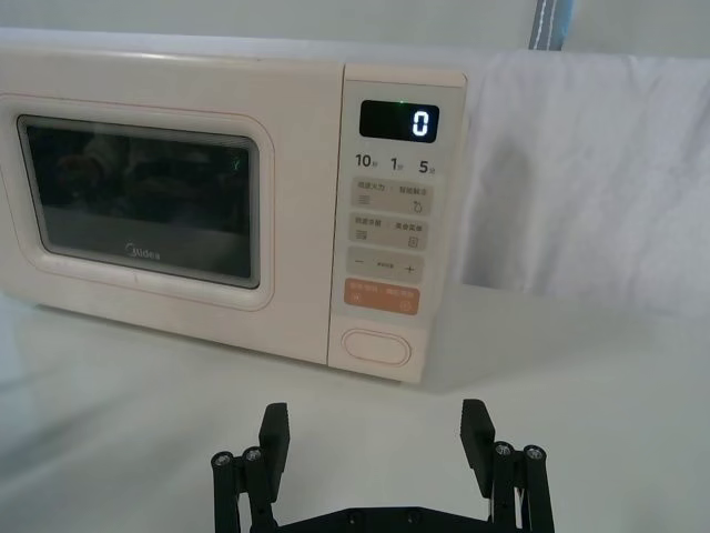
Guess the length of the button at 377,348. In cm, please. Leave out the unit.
5.6
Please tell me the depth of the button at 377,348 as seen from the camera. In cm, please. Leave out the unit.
35.8
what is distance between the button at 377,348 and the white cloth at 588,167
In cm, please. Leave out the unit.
43.3
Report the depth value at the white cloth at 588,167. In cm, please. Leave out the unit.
59.3
